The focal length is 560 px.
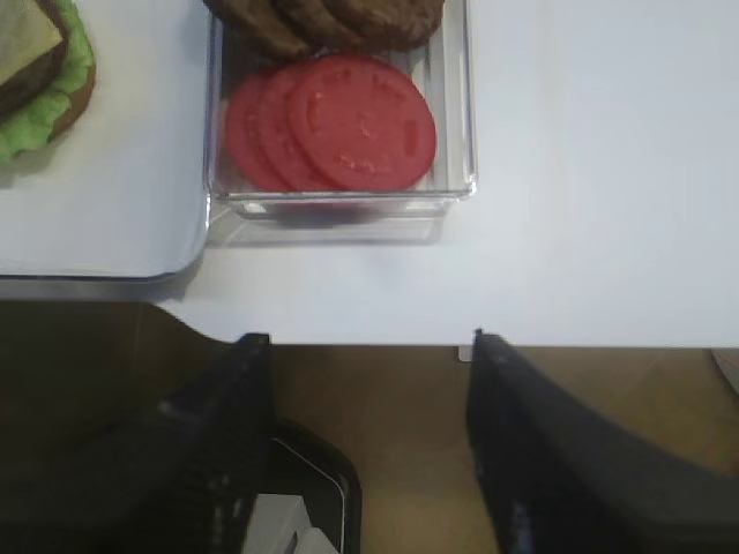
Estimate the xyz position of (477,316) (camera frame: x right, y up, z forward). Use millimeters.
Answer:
(58, -31, 310)

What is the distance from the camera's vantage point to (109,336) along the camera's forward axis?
2.975ft

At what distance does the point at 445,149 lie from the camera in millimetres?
325

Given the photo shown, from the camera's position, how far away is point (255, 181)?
288mm

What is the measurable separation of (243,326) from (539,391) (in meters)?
0.237

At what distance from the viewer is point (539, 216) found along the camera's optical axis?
12.65 inches

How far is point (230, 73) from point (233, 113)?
22 mm

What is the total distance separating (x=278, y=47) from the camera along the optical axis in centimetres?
29.1

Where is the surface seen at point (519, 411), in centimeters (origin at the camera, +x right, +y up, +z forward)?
(2.2, -2.3, 8.6)

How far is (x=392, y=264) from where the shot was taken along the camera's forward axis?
0.315m

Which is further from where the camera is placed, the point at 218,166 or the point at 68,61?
the point at 68,61

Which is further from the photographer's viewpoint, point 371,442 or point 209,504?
point 371,442

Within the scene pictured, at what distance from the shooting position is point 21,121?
0.302m

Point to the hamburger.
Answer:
[40, 81]

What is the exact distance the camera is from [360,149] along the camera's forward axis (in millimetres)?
299

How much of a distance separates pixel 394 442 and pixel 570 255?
2.697 ft

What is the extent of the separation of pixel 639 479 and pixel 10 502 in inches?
2.61

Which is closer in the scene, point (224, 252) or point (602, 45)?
point (224, 252)
